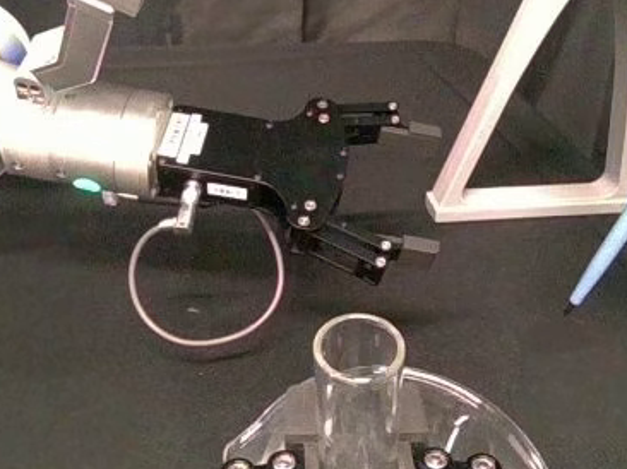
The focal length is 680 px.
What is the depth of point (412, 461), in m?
0.142
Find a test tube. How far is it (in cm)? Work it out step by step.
Location: (358, 346)
Opposite edges: (321, 427), (396, 427)
Apparent size = 396 - 321 = 75 px
Real size ≈ 1.5 cm
Distance = focal length × real size / apparent size = 680 × 1.5 / 75 = 13.6 cm
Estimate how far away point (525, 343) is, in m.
0.416
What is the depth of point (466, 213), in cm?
50.6
